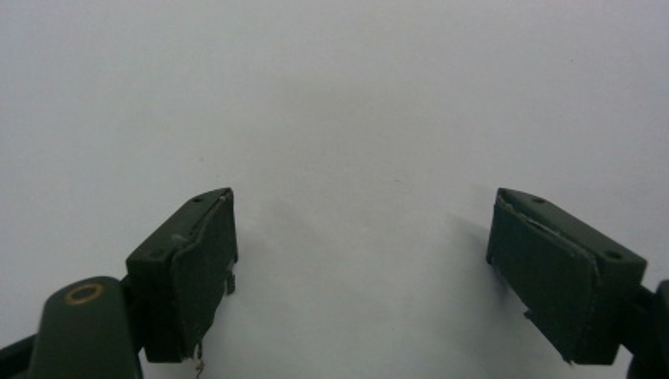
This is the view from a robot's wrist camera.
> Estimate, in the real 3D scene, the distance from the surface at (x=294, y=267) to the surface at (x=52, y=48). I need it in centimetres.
15.7 cm.
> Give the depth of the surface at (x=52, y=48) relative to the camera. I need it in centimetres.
16.0 cm.
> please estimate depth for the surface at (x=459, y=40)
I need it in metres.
0.176 m.
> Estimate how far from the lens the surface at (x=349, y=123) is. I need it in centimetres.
14.7 cm.
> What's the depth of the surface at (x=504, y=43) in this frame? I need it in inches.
7.0 in.
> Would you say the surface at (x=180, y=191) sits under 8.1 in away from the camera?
Yes.
